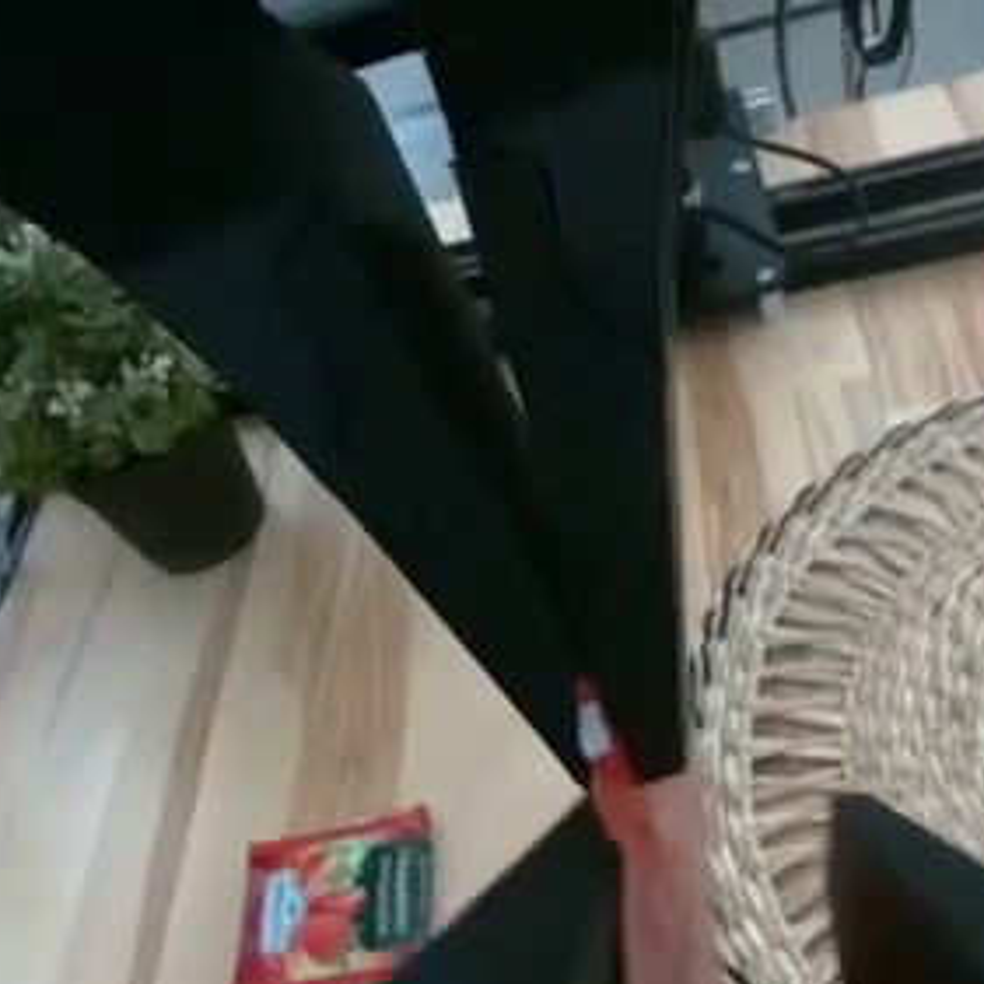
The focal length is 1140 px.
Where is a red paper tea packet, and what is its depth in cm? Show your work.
Position in the image: (341, 880)
Edges: (242, 930), (433, 886)
Apparent span = sqrt((433 - 242)^2 + (930 - 886)^2) = 196 px
Physical span ≈ 7.4 cm
Distance from the camera = focal length * physical span / apparent span = 1140 * 7.4 / 196 = 43.0 cm
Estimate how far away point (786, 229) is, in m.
0.569
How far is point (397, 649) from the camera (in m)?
0.481
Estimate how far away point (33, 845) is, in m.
0.463
